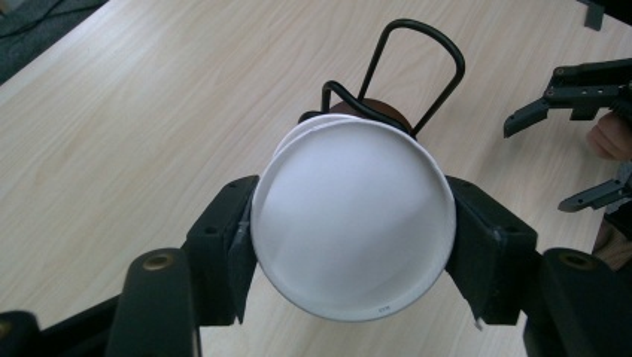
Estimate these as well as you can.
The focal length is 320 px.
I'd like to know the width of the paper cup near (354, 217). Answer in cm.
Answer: about 5.2 cm
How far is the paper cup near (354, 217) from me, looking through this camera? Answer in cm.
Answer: about 8.4 cm
